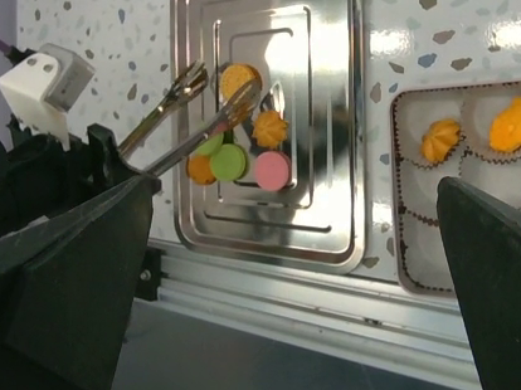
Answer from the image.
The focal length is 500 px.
### Which direction, left or right, must x grow across the image so that the pink round cookie located at (272, 165) gets a smaller x than the orange fish-shaped cookie located at (512, 127)? Answer in JSON.
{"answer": "right"}

### Which way should the gripper move sideways to back away from the orange fish-shaped cookie located at (512, 127), right or left, from the camera's view? Answer in JSON.
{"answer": "left"}

### If detections are sorted by top-left-origin y in descending order, which comes first, the orange round sandwich cookie located at (235, 76) or the green round cookie located at (228, 164)? Answer in JSON.
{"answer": "the green round cookie"}

